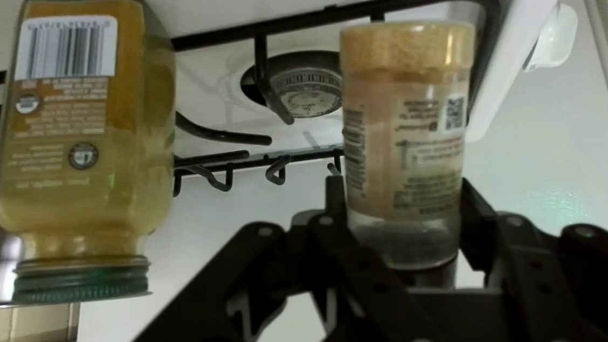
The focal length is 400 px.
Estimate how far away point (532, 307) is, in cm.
8.0
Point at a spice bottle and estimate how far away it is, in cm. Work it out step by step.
Position in the image: (406, 143)
Edge pixels: (407, 21), (407, 269)
Span in the image = 269 - 21 = 248 px
True span: about 7.8 cm
Depth = focal length * true span / span in the image = 400 * 7.8 / 248 = 12.6 cm
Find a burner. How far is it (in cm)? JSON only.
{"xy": [308, 92], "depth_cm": 28.0}
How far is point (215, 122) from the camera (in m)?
0.340
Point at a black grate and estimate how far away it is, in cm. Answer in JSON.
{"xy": [319, 17], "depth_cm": 17.8}
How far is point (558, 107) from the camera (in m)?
0.398
